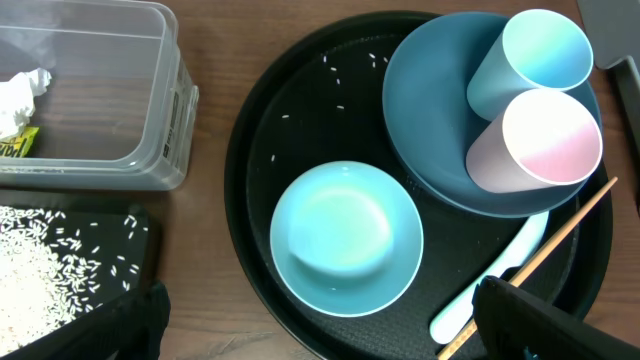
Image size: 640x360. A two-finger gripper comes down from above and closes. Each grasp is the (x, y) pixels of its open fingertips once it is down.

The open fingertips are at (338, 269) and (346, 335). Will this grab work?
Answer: Yes

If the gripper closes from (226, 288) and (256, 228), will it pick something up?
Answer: No

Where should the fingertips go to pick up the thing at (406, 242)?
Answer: [[313, 153], [353, 230]]

